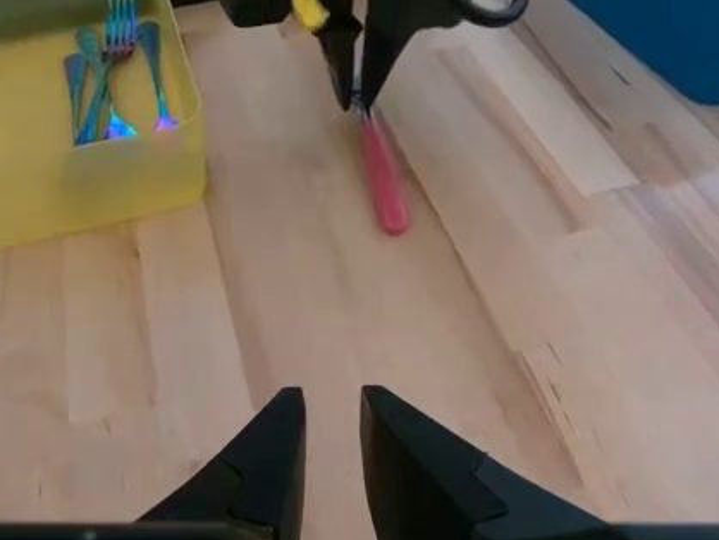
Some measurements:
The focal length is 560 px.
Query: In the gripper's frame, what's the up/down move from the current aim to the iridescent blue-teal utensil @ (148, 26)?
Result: Up by 11.4 cm.
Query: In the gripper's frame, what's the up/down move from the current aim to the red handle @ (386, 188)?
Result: Up by 0.3 cm.
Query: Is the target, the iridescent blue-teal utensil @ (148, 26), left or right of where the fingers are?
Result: Left.
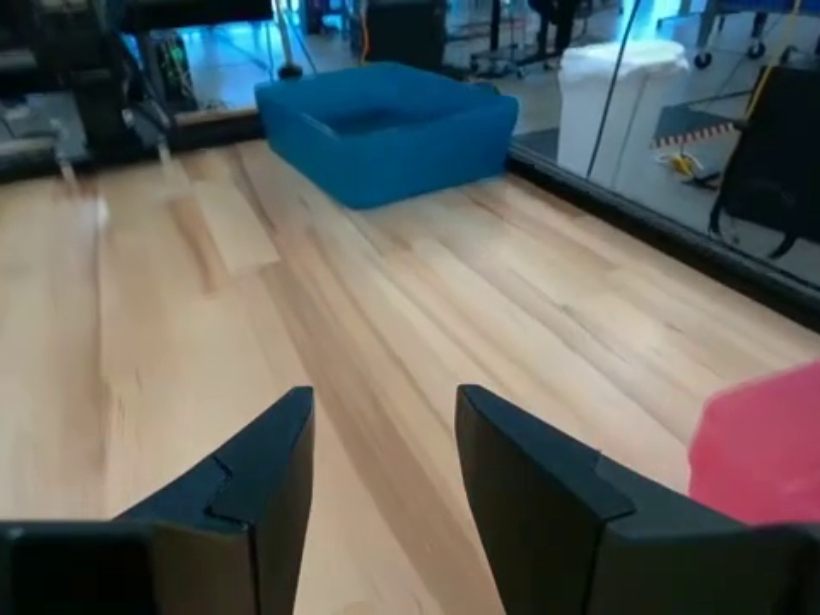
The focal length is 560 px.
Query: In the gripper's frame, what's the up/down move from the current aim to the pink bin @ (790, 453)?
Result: Down by 7.5 cm.
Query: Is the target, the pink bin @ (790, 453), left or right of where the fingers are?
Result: Right.
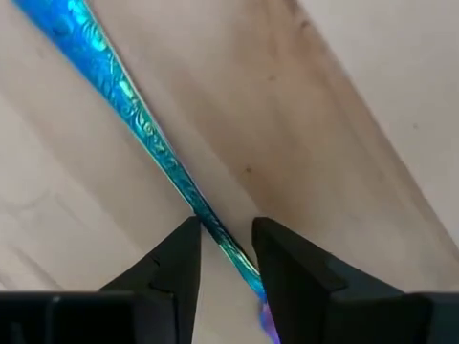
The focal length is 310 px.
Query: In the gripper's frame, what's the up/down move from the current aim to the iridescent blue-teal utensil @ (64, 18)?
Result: Up by 6.6 cm.
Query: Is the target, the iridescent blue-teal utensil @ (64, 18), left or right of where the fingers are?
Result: Left.
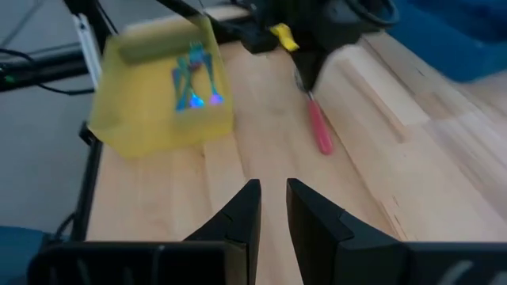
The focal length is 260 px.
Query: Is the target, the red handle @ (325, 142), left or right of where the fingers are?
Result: Right.
